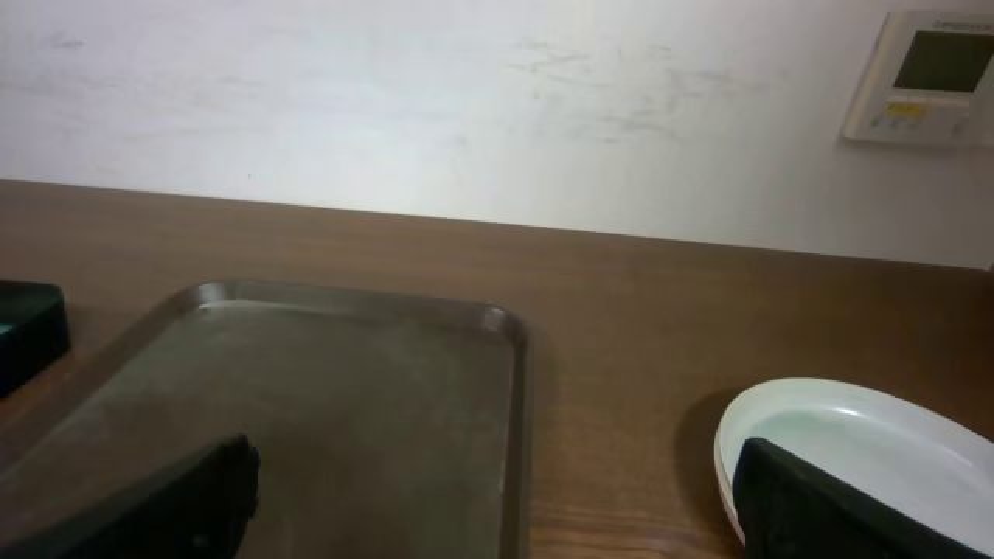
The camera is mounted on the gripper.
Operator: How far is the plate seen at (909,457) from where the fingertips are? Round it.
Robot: approximately 0.36 m
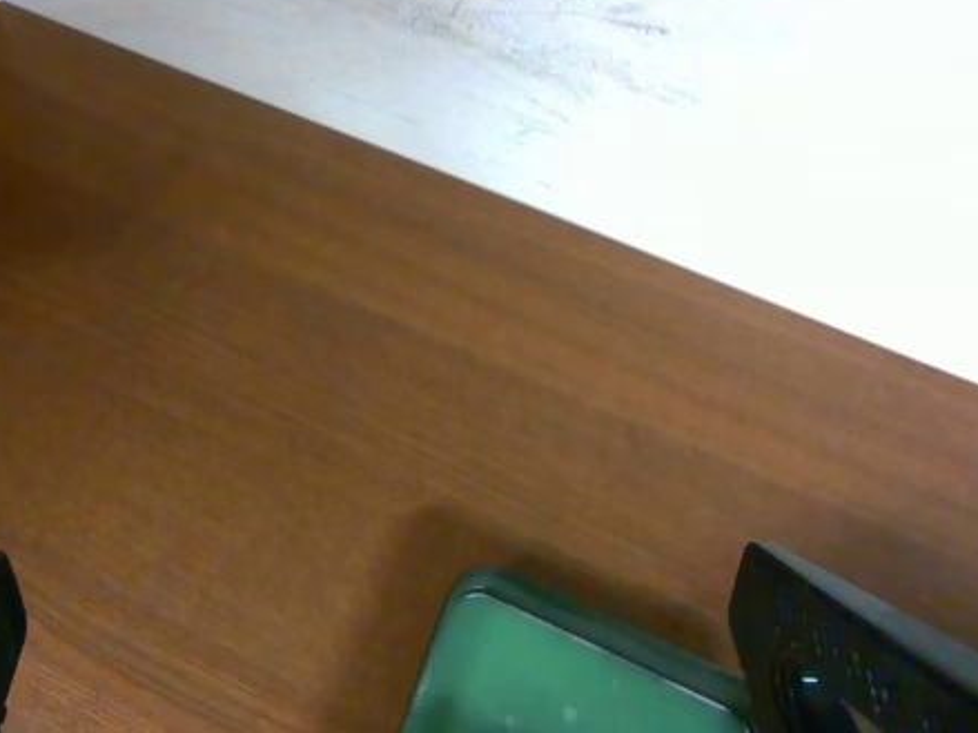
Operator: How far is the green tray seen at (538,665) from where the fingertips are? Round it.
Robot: approximately 0.34 m
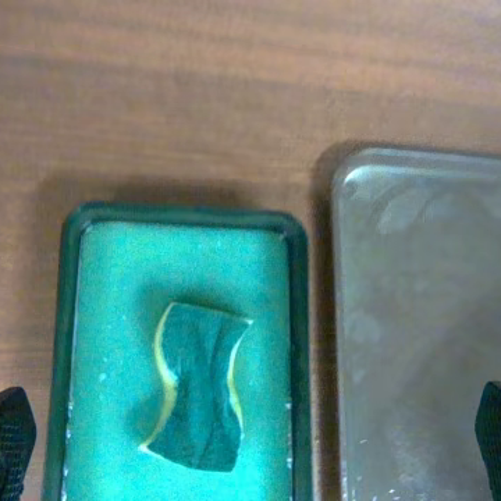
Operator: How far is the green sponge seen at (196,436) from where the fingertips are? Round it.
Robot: approximately 0.26 m
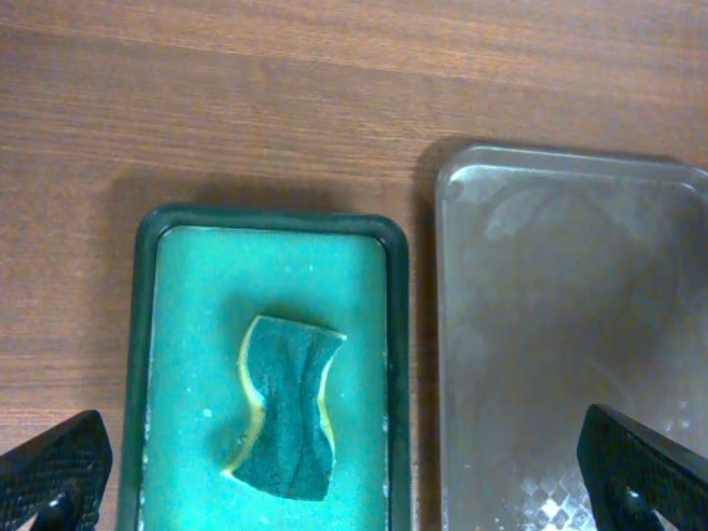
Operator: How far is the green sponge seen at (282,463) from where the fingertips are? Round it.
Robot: approximately 0.25 m
